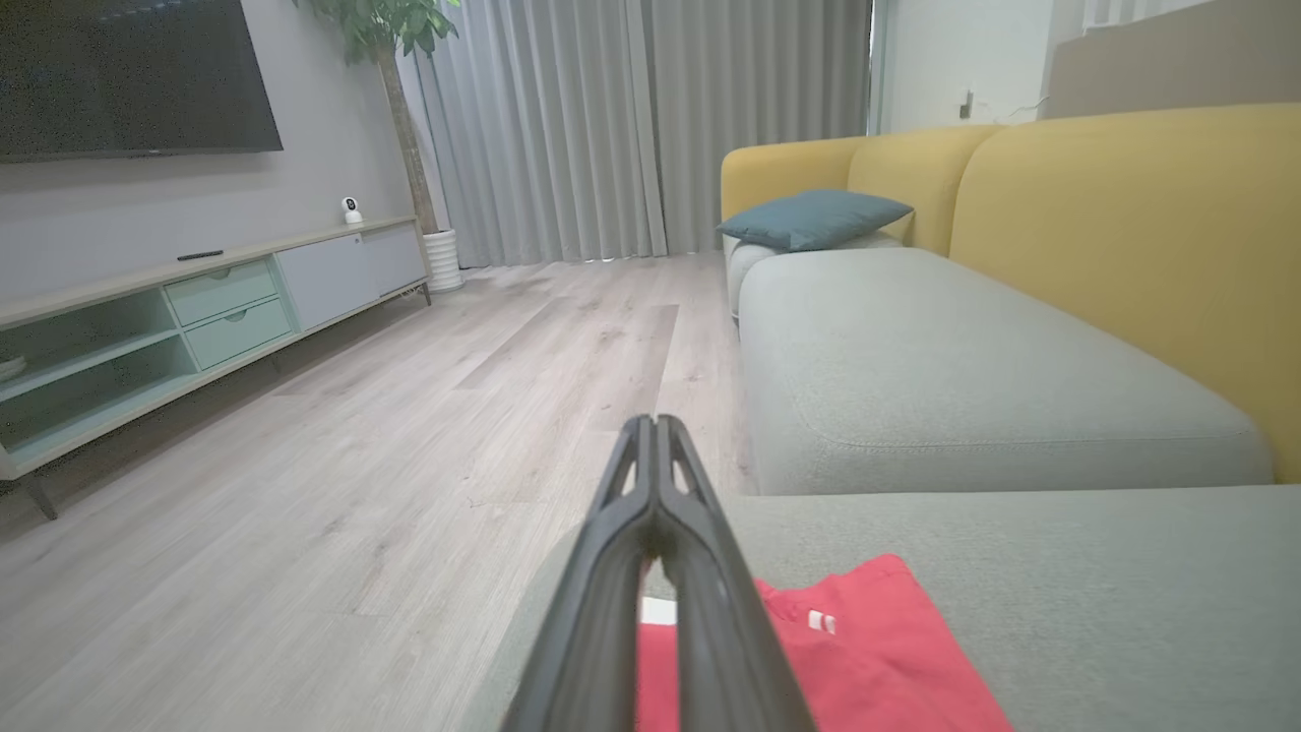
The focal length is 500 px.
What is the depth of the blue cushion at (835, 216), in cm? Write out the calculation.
Actual size ≈ 61.6 cm
Opposite edges: (724, 233), (909, 206)
Size in pixels = √((909 − 724)² + (233 − 206)²) = 187 px
Depth = focal length × actual size / size in pixels = 500 × 61.6 / 187 = 164.7 cm
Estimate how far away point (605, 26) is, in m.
3.136
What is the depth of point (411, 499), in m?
1.133
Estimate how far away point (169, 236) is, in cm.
179.3
